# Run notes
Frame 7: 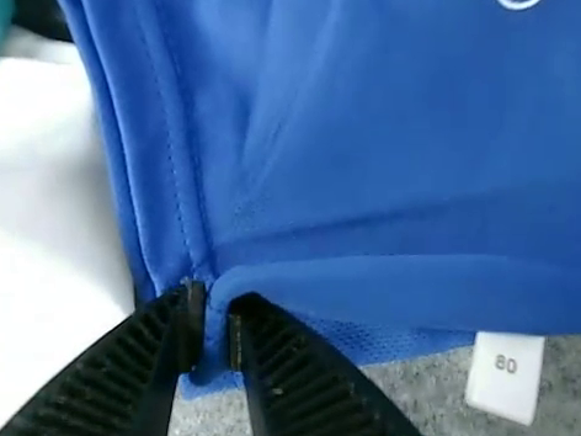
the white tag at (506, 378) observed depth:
15.1 centimetres.
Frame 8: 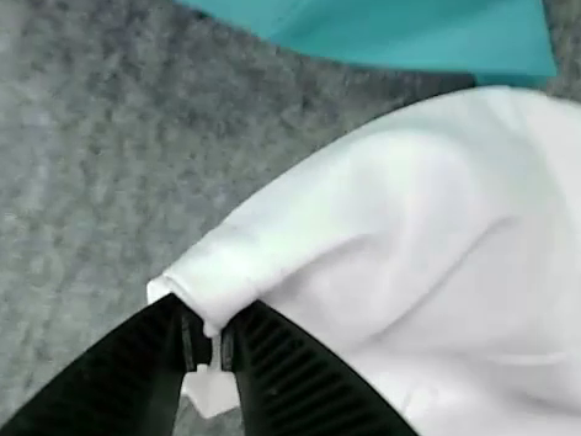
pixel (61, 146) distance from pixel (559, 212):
13.7 centimetres.
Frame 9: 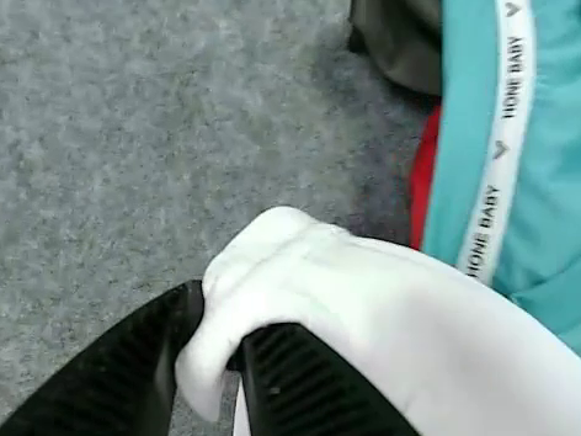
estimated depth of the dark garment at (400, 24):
20.2 centimetres.
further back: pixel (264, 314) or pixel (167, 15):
Pixel (167, 15).
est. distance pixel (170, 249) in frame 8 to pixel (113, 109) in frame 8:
4.2 centimetres.
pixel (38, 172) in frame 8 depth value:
14.8 centimetres.
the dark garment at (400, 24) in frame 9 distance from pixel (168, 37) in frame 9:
8.5 centimetres.
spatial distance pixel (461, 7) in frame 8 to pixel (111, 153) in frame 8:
9.8 centimetres.
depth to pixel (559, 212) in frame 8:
16.2 centimetres.
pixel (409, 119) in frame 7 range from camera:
13.7 centimetres.
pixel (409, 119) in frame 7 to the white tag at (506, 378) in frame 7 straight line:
7.1 centimetres.
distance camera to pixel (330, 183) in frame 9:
22.4 centimetres.
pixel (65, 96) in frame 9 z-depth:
20.0 centimetres.
